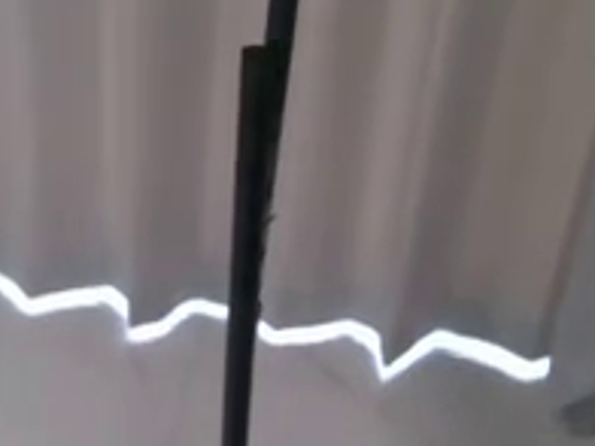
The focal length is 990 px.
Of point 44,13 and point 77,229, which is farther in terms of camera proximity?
point 77,229

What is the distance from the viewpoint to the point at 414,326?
5.429 ft

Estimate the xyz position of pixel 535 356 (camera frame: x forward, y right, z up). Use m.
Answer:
(1.660, 0.387, -0.222)

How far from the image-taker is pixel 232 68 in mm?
1482

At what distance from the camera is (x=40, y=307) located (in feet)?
5.352

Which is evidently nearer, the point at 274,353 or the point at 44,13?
the point at 44,13

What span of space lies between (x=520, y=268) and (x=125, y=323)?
0.641m

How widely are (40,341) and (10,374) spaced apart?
87 millimetres

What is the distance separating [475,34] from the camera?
1.409m

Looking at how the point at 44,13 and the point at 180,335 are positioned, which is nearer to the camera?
the point at 44,13

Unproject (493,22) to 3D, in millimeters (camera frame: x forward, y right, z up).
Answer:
(1403, 264, 272)

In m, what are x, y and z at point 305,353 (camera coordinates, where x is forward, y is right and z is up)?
(1.635, 0.011, -0.217)

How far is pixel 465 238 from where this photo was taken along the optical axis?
63.30 inches

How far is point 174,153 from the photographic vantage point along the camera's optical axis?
1535 mm

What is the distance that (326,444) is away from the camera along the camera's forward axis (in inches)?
57.59

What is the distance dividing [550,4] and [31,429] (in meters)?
0.936

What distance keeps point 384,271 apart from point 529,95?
36.1 centimetres

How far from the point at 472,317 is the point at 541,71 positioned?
446 mm

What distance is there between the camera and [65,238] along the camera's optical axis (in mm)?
1630

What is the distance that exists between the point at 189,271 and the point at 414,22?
1.845 ft

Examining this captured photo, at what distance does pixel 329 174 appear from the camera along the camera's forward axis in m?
1.560
